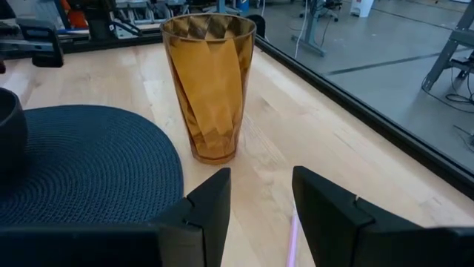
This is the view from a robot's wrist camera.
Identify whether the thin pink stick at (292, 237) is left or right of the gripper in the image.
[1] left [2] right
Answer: 2
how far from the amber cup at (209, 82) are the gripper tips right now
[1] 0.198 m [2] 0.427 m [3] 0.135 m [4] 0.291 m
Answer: 3
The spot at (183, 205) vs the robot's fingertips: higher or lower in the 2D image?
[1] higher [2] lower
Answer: 2
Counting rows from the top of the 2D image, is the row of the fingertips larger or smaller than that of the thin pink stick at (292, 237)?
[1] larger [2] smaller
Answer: 2
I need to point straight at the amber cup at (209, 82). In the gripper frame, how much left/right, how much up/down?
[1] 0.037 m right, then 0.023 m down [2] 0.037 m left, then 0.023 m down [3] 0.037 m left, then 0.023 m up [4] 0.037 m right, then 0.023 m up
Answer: 3
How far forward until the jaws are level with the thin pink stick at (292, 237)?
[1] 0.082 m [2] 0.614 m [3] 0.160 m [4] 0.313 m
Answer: 1
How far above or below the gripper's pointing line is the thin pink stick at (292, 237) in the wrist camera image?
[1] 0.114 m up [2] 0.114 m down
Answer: 2
